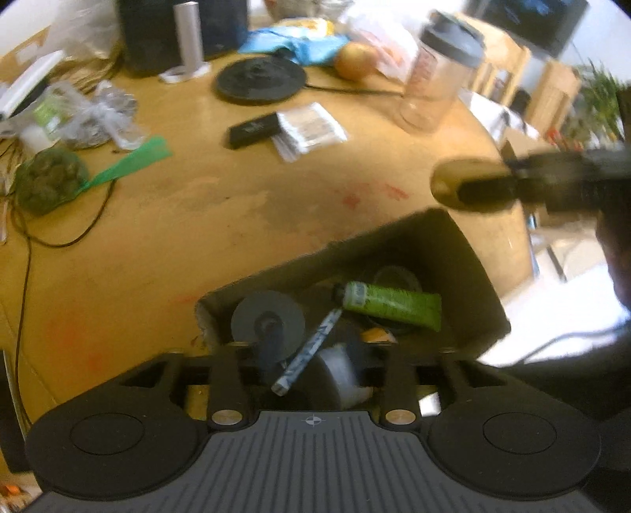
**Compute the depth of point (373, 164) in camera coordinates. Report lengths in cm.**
34.0

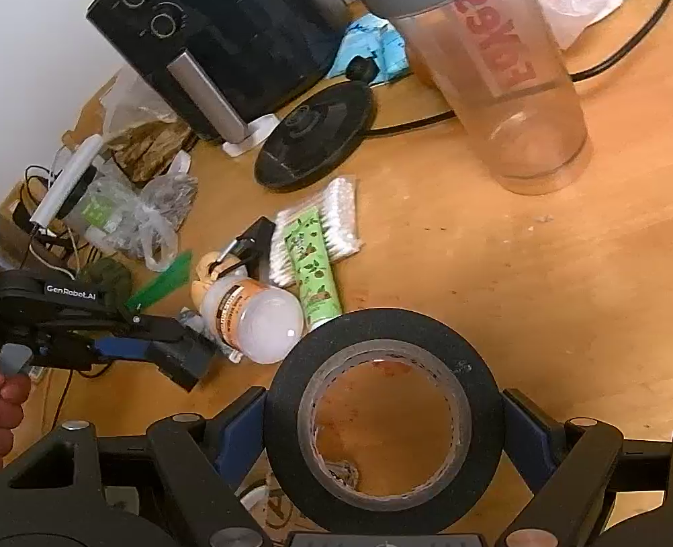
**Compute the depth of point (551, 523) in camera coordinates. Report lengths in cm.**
5.8

